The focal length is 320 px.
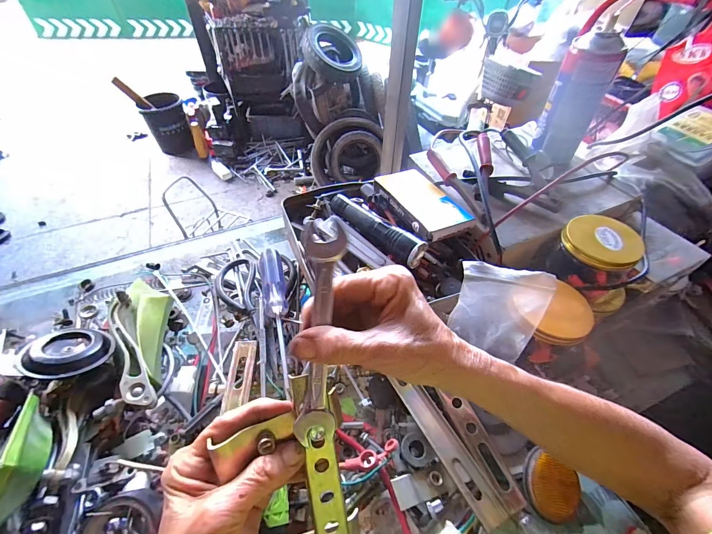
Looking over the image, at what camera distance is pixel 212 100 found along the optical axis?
2433 millimetres

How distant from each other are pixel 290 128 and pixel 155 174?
3.447 feet

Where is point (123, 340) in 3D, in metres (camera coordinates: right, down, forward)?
(-0.228, 0.072, 0.312)

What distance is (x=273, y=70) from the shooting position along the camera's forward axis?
228.9 cm

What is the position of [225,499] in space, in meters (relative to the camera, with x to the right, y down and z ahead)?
(-0.077, 0.137, 0.186)

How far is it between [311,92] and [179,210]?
3.833ft

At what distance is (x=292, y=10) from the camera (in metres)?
2.20

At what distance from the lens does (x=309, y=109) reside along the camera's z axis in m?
2.20

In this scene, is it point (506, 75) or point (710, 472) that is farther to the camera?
point (506, 75)

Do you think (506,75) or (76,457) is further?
(506,75)

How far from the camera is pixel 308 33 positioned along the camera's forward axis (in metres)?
2.16

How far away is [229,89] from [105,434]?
8.729 feet

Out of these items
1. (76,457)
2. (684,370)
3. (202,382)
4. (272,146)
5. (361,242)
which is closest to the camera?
(76,457)

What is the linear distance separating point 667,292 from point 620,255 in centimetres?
20.7

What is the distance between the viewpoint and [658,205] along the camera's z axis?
543 millimetres

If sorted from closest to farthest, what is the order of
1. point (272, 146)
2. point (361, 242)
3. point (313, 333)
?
point (313, 333)
point (361, 242)
point (272, 146)

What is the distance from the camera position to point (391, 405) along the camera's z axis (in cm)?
32.6

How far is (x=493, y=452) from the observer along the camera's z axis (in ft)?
0.94

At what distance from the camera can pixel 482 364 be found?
217mm

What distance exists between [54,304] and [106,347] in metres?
0.16

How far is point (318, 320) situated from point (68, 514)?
0.806 ft

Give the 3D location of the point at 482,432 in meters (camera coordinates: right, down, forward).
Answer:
(0.119, 0.155, 0.295)

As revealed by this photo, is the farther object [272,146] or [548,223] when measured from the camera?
[272,146]
